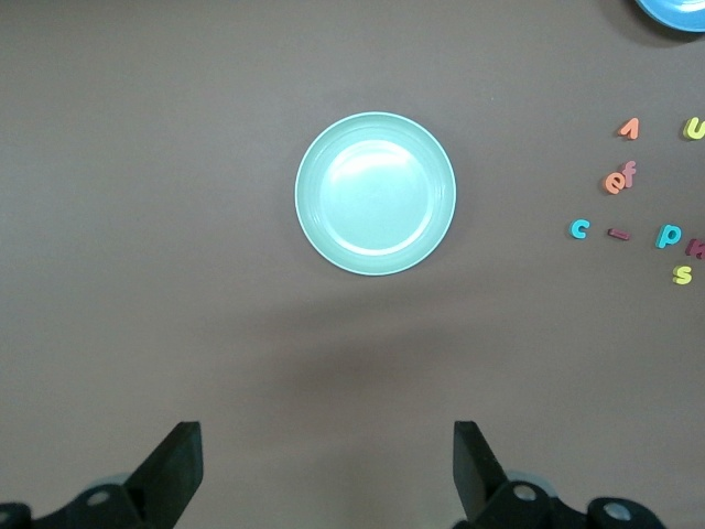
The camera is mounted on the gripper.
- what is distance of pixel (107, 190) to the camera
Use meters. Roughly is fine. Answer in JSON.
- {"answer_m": 0.54}
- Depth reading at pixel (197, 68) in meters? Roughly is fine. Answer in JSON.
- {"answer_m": 0.52}
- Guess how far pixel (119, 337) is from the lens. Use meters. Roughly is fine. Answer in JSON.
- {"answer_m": 0.57}
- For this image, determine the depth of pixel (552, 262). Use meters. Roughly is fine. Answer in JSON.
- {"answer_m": 0.56}
